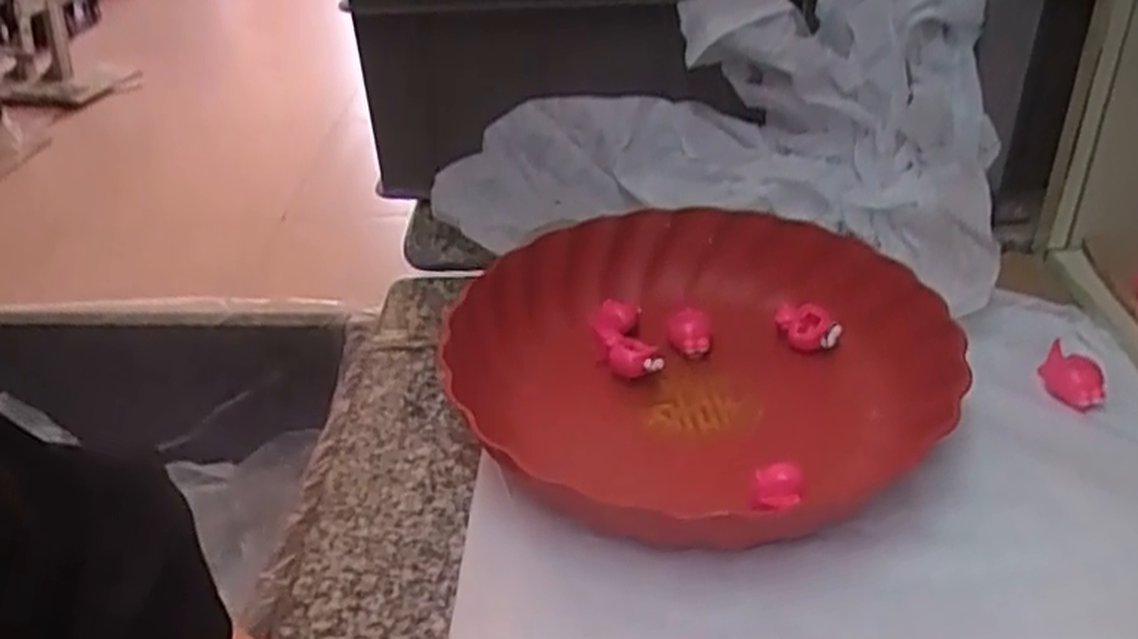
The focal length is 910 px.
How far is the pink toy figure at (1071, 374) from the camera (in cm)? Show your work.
Opposite edges: (1043, 360), (1105, 398)
Actual size: about 3.7 cm
Size in pixels = sqrt((1105 - 1043)^2 + (398 - 360)^2) = 73 px
Distance = focal length * actual size / size in pixels = 910 * 3.7 / 73 = 46.1 cm
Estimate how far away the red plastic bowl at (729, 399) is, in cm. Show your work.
Opposite edges: (443, 376), (972, 376)
Actual size: about 28.3 cm
Size in pixels = 972 - 443 = 529 px
Distance = focal length * actual size / size in pixels = 910 * 28.3 / 529 = 48.7 cm
